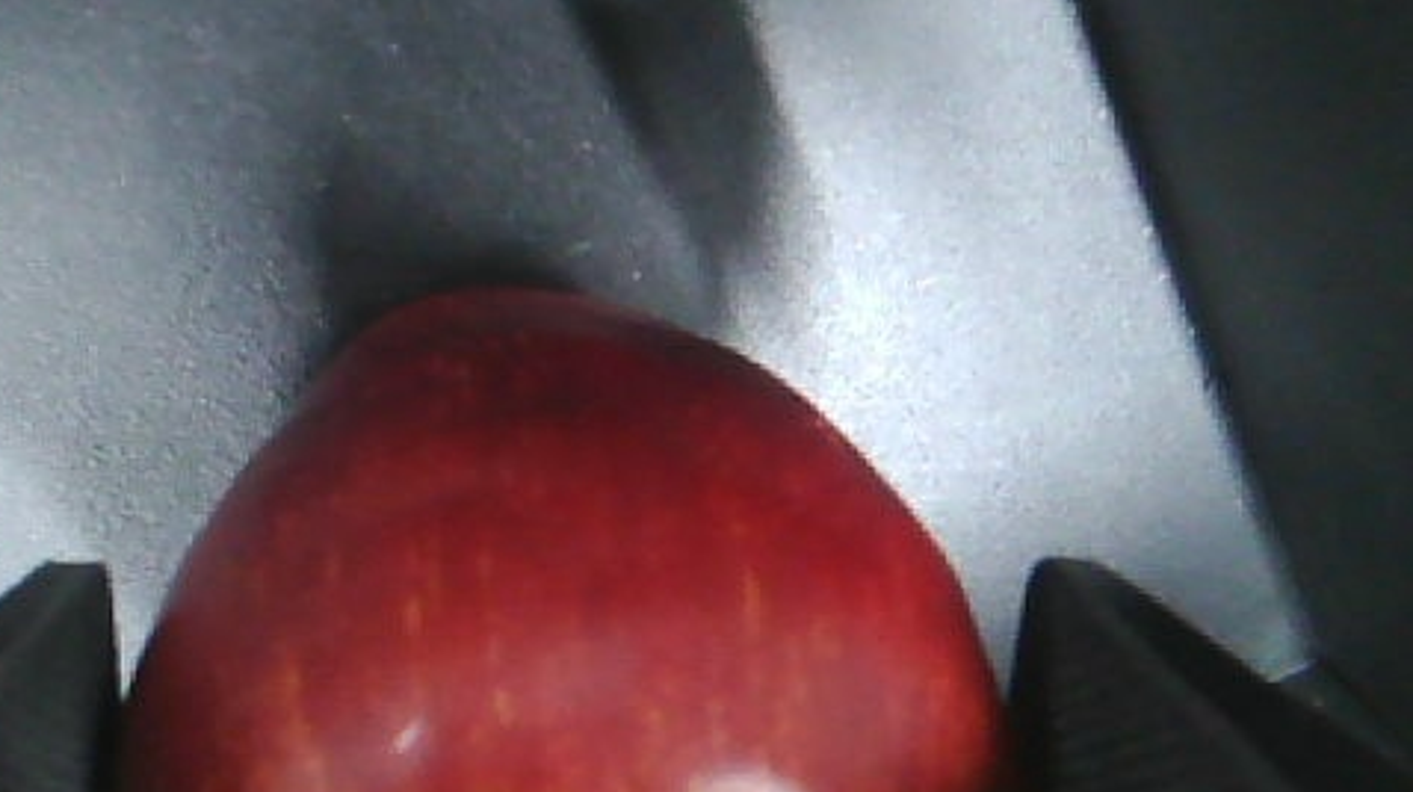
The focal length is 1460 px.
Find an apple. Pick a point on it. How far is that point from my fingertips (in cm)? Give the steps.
Where the fingertips would meet: pixel (582, 675), depth ≈ 12.0 cm
Apple: pixel (566, 719), depth ≈ 8.6 cm
Ahead = object depth - fingertip depth = 8.6 - 12.0 = -3.4 cm
Right of the fingertips ≈ -0.1 cm
Down from the fingertips ≈ -0.6 cm
Total distance = sqrt(ahead^2 + right^2 + down^2) = sqrt((-3.4)^2 + (-0.1)^2 + (-0.6)^2) = 3.5 cm
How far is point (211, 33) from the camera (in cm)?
14.1
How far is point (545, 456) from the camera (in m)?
0.100
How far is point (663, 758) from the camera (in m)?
0.086
